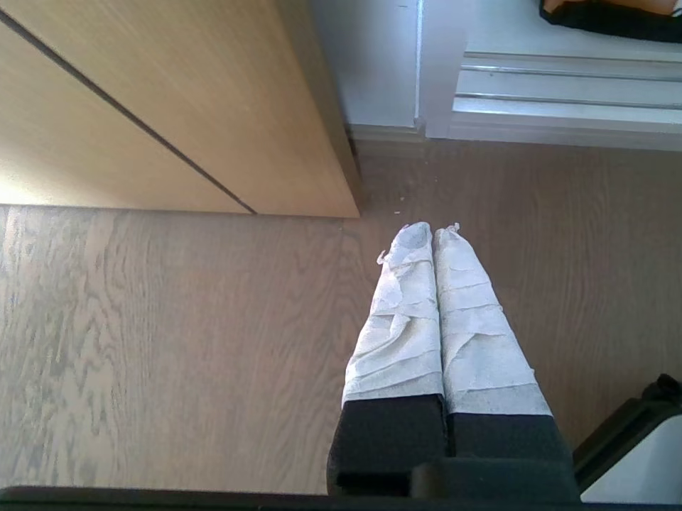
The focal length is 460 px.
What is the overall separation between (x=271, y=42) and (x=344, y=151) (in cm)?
22.9

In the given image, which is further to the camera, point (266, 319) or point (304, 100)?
point (266, 319)

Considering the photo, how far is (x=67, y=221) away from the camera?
2.514 ft

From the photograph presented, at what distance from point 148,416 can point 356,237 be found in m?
0.404

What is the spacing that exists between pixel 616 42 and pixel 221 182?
0.581m

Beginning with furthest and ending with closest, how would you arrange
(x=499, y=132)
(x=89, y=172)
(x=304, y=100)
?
(x=499, y=132)
(x=89, y=172)
(x=304, y=100)

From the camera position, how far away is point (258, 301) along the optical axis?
0.710 m

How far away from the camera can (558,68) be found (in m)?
0.639

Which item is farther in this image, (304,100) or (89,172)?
(89,172)

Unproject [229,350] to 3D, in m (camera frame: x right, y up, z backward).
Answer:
(-0.163, -0.141, -0.703)

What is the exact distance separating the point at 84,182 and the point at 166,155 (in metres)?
0.188

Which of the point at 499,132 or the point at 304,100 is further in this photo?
the point at 499,132

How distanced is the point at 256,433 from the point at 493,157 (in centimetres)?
54.6

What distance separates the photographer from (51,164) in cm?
55.2

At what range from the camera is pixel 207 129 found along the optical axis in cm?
41.9

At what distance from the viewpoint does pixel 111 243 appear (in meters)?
0.753

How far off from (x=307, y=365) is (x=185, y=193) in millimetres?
293

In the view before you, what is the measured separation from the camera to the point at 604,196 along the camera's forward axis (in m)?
0.673

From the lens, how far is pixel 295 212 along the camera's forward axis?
69.0 cm

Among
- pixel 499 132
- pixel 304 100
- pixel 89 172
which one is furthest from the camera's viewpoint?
pixel 499 132

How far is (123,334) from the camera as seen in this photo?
2.386 ft

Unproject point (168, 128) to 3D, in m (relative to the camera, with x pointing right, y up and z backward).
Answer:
(-0.150, 0.112, -0.424)

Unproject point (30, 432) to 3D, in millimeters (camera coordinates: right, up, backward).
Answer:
(-457, -262, -722)
